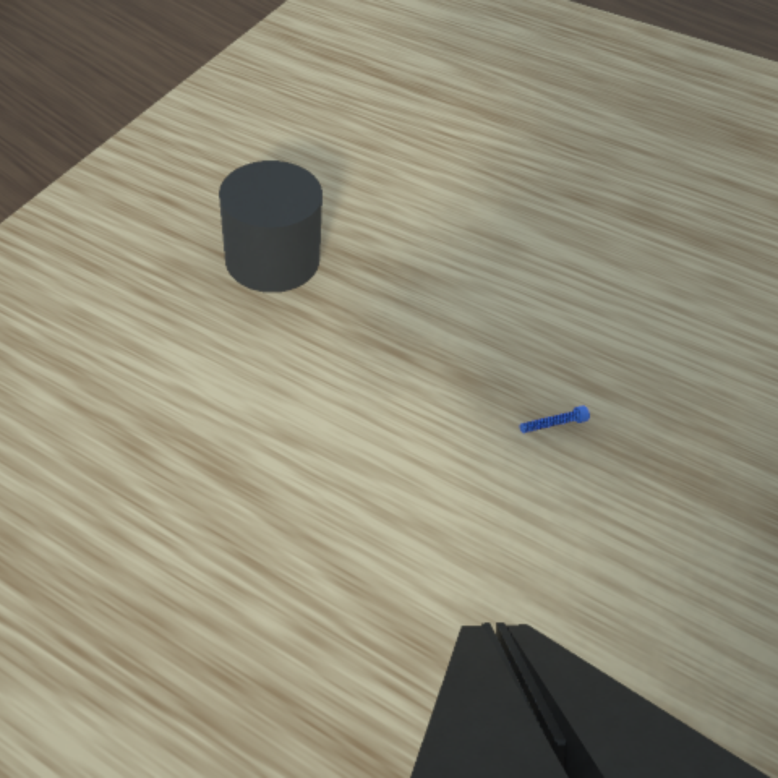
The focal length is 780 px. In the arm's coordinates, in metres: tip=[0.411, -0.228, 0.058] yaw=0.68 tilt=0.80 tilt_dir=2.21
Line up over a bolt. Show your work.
Bolt: at (555, 420)
Where the gripper would land if lowered vertically: (439, 736)
Error right in the picture ~ 0.042 m
Error up in the picture ~ 0.082 m
Picture right, in the arm's axes = (cos(yaw), sin(yaw)) = (cos(0.68), sin(0.68)) = (0.778, 0.629)
Picture up, in the arm's axes = (-sin(yaw), cos(yaw)) = (-0.629, 0.778)
Move = error right * picture right + error up * picture up = 0.042 * (0.778, 0.629) + 0.082 * (-0.629, 0.778) = (-0.019, 0.090) m
New position = tip + move = (0.411, -0.228) + (-0.019, 0.090) = (0.392, -0.138) m
Length of the move = sqrt((-0.019)**2 + 0.090**2) = 0.092 m
Lined up already (within 0.02 m)? 0.092 >= 0.02, so no
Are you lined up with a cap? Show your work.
Cap: at (271, 226)
Where the gripper would land if lowered vertically: (439, 736)
Error right in the picture ~ -0.038 m
Error up in the picture ~ 0.134 m
Picture right, in the arm's axes = (cos(yaw), sin(yaw)) = (cos(0.68), sin(0.68)) = (0.778, 0.629)
Picture up, in the arm's axes = (-sin(yaw), cos(yaw)) = (-0.629, 0.778)
Move = error right * picture right + error up * picture up = -0.038 * (0.778, 0.629) + 0.134 * (-0.629, 0.778) = (-0.114, 0.080) m
New position = tip + move = (0.411, -0.228) + (-0.114, 0.080) = (0.297, -0.148) m
Length of the move = sqrt((-0.114)**2 + 0.080**2) = 0.139 m
Lined up (within 0.02 m)? 0.139 >= 0.02, so no
